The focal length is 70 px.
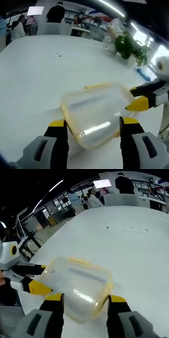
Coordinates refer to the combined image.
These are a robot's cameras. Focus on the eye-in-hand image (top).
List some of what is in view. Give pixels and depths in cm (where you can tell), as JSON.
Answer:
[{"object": "table", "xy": [24, 81]}, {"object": "container", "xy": [94, 111], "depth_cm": 17.5}]

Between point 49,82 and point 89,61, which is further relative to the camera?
point 89,61

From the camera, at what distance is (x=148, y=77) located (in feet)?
1.81

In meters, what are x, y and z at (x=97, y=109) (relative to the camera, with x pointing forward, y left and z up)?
(0.180, -0.032, -0.064)

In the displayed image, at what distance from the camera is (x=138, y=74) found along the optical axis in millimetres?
534

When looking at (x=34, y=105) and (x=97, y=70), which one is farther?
(x=97, y=70)

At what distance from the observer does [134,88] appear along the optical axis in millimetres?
188

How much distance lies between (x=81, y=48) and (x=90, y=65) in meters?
0.24

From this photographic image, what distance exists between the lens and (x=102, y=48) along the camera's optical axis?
2.436ft

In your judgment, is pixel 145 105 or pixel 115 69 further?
pixel 115 69

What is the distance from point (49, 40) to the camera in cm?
49.5

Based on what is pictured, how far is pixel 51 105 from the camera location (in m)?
0.17

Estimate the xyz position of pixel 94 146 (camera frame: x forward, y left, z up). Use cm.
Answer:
(11.9, -1.7, -13.5)

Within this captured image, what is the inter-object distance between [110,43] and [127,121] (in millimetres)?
843

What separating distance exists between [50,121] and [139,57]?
751 mm

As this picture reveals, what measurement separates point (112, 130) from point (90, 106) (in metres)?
0.08

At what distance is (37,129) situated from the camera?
0.391 feet

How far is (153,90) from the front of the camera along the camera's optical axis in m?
0.14
